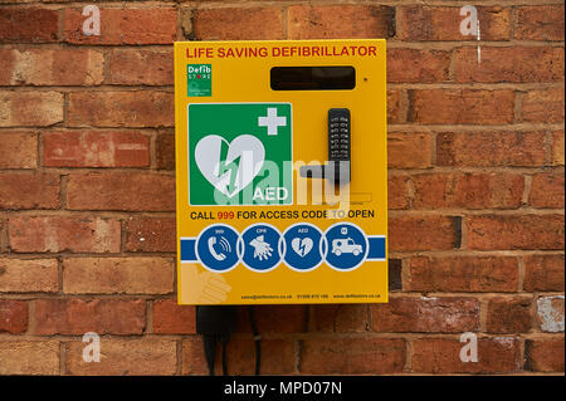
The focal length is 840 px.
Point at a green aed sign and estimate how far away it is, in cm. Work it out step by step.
Location: (240, 153)
Edges: (189, 145), (292, 164)
Size in pixels = √((292 − 189)² + (164 − 145)²) = 105 px
Physical size ≈ 18.8 cm
Depth = focal length × physical size / size in pixels = 840 × 18.8 / 105 = 150.4 cm
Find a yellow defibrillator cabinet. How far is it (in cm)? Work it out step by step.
Location: (281, 172)
Edges: (278, 42), (283, 303)
Size in pixels = √((283 − 278)² + (303 − 42)²) = 261 px
Physical size ≈ 47.3 cm
Depth = focal length × physical size / size in pixels = 840 × 47.3 / 261 = 152.2 cm
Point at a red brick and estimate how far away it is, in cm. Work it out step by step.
Location: (463, 274)
Edges: (406, 274), (517, 274)
Size in pixels = 517 − 406 = 111 px
Physical size ≈ 22.6 cm
Depth = focal length × physical size / size in pixels = 840 × 22.6 / 111 = 171.0 cm
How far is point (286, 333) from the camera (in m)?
1.736
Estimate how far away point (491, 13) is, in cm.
171.0
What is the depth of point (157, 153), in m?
1.711
